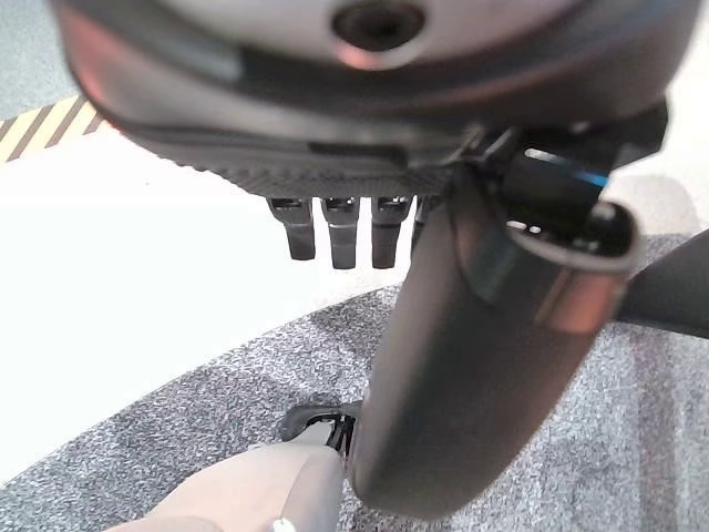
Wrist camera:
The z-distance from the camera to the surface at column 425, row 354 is 0.054 m.
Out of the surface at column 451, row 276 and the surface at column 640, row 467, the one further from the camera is the surface at column 640, row 467.
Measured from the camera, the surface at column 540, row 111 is 0.051 m away.
